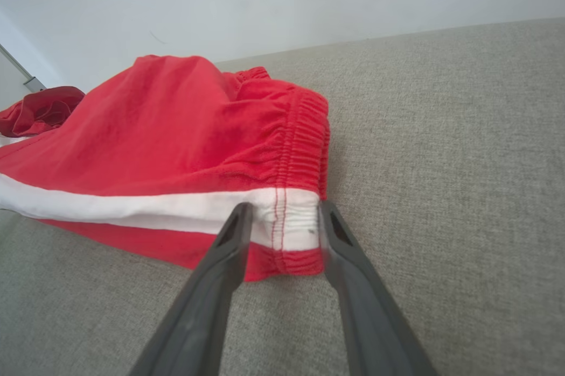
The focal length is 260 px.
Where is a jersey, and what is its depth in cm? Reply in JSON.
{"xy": [20, 115], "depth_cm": 32.0}
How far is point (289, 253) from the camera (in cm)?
11.1
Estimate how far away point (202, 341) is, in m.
0.061
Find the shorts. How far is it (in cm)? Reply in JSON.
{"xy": [165, 128], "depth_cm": 16.0}
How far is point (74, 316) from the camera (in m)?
0.153
